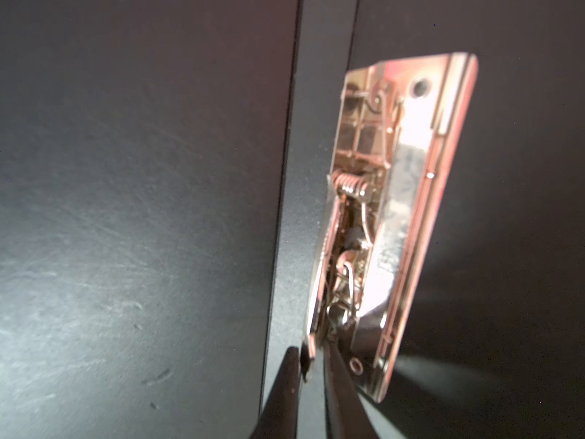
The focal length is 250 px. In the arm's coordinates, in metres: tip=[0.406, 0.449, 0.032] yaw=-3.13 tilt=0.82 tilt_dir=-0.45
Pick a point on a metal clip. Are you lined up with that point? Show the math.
Metal clip: pixel (405, 99)
Spot straight below the gripper: (309, 356)
Gap right in the picture ~ 0.030 m
Gap up in the picture ~ 0.085 m
Picture right, in the arm's axes = (cos(yaw), sin(yaw)) = (cos(-3.13), sin(-3.13)) = (-1.000, -0.012)
Picture up, in the arm's axes = (-sin(yaw), cos(yaw)) = (0.012, -1.000)
Move = gap right * picture right + gap up * picture up = 0.030 * (-1.000, -0.012) + 0.085 * (0.012, -1.000) = (-0.029, -0.085) m
Goal = tip + move = (0.406, 0.449) + (-0.029, -0.085) = (0.377, 0.364) m
Distance to move = sqrt((-0.029)**2 + (-0.085)**2) = 0.090 m
Lined up (within 0.02 m)? 0.090 >= 0.02, so no
